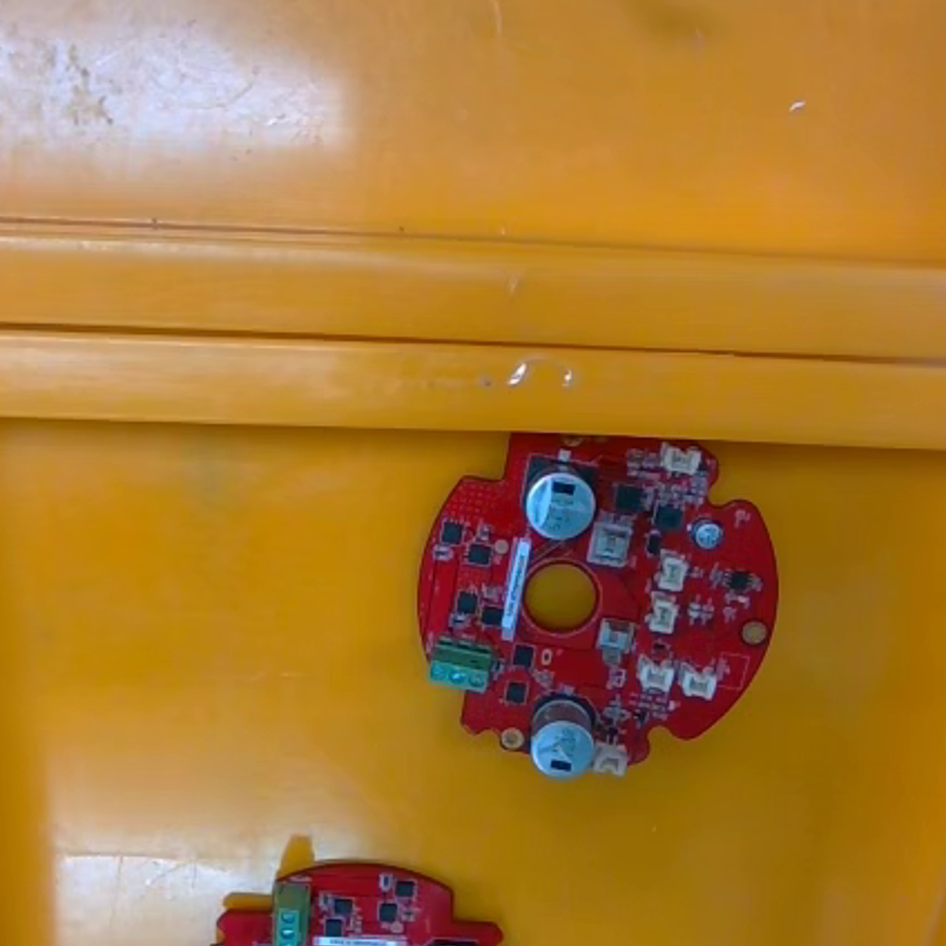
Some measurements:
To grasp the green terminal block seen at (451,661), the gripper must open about 1.6 centimeters.
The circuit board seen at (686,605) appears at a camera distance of 22.1 centimeters.
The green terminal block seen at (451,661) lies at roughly 22.6 centimeters from the camera.
